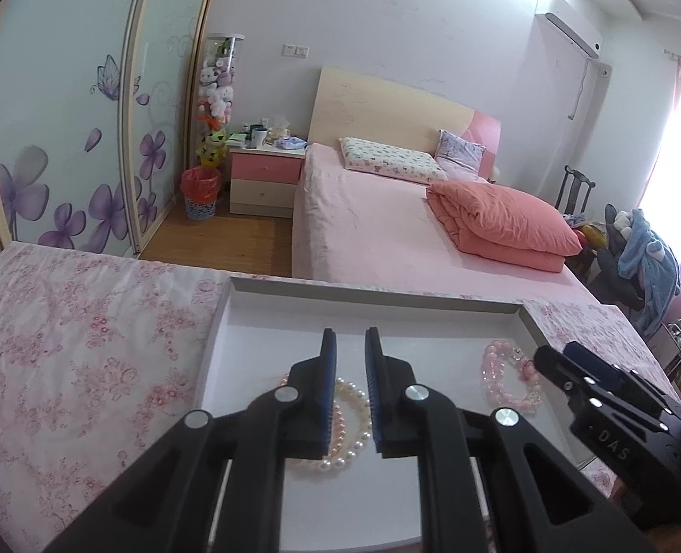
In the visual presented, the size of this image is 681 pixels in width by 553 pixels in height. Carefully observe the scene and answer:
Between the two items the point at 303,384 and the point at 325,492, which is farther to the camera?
the point at 325,492

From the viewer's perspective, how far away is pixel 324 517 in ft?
0.44

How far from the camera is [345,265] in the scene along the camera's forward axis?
897 mm

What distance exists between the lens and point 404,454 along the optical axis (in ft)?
0.21

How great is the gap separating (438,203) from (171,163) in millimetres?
1650

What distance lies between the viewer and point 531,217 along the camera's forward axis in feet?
3.48

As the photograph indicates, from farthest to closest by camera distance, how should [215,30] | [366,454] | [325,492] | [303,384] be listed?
[215,30] → [366,454] → [325,492] → [303,384]

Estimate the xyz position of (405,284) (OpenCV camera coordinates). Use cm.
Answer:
(19.8, 2.5, 88.7)

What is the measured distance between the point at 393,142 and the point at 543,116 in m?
1.57

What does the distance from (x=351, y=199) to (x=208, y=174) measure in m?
1.04

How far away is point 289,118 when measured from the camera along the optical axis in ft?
5.91

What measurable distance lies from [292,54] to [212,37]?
1.827ft

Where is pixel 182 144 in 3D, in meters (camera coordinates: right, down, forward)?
(-1.107, -0.903, 1.670)

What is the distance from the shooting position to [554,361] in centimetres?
14.2

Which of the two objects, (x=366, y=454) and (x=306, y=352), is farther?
(x=306, y=352)

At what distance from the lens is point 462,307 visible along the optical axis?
11.48 inches

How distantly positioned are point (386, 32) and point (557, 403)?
219.2cm

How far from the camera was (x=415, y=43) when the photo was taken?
1.53 m

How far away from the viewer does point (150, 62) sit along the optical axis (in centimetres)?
90.5

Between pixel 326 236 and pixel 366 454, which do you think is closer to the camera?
pixel 366 454

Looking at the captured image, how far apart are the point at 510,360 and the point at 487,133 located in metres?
2.28

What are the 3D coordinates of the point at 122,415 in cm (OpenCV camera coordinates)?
(-15.7, 10.1, 14.9)

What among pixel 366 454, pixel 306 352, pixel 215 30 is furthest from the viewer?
pixel 215 30
